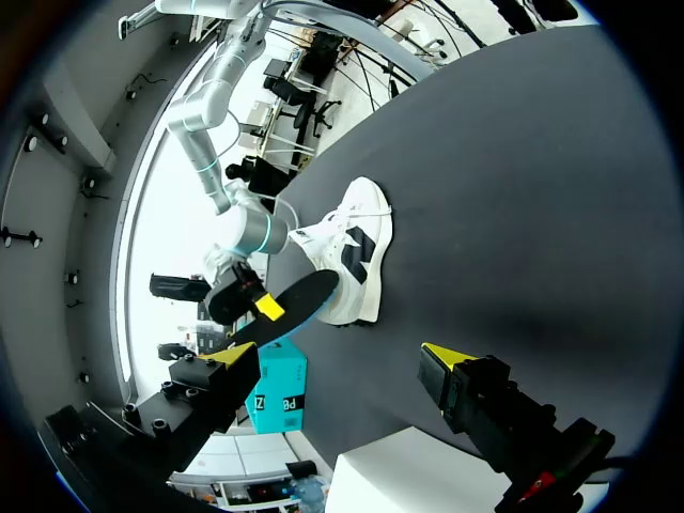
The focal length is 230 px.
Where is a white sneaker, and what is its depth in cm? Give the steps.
Location: (350, 241)
Opposite edges: (335, 210), (375, 320)
Apparent span = √((375 − 335)² + (320 − 210)²) = 117 px
Physical span ≈ 21.6 cm
Distance = focal length × physical span / apparent span = 230 × 21.6 / 117 = 42.5 cm
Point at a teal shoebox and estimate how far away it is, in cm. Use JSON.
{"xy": [274, 403], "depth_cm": 55.9}
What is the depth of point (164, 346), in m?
2.00
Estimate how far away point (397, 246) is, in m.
0.39
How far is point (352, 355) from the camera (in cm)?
45.1
